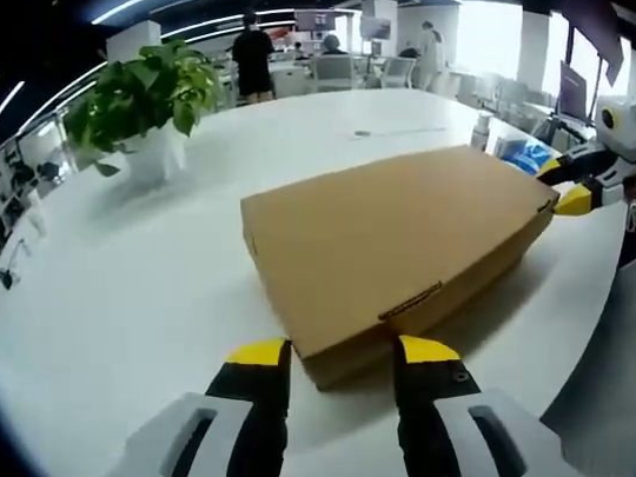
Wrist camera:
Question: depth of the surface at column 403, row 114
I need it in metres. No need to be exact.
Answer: The surface at column 403, row 114 sits 0.69 m from the camera.

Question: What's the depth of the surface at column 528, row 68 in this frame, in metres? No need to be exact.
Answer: Looking through the camera, the surface at column 528, row 68 is about 2.41 m away.

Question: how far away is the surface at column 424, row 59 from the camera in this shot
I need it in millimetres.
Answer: The camera sees the surface at column 424, row 59 at a depth of 2630 mm.

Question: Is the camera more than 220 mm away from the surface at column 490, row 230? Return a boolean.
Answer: false

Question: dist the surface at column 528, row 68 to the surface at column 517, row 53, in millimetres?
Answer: From the surface at column 528, row 68 to the surface at column 517, row 53 it is 368 mm.

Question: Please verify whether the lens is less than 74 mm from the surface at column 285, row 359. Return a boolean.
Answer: false

